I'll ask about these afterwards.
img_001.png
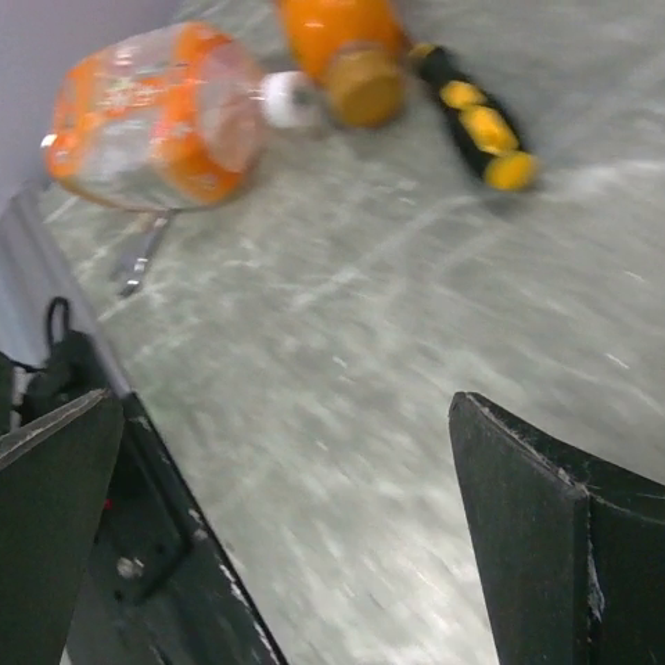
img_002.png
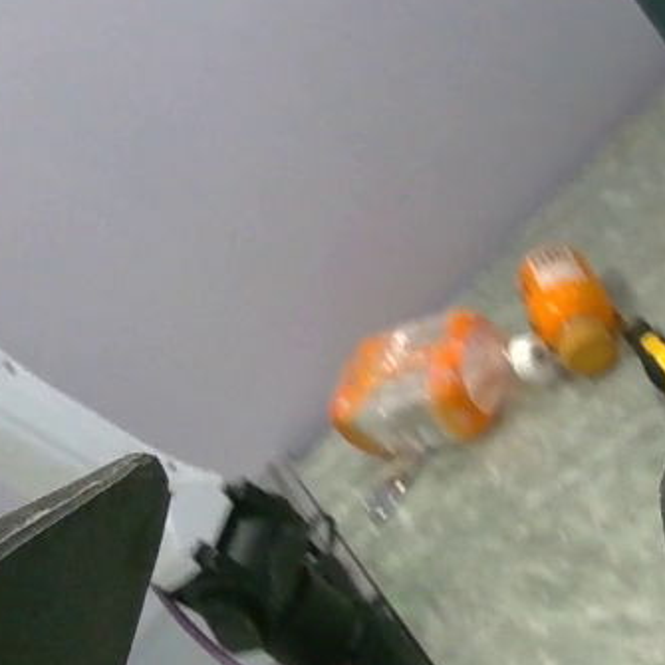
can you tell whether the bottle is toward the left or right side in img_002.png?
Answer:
Right.
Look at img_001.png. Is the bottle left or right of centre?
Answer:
Left.
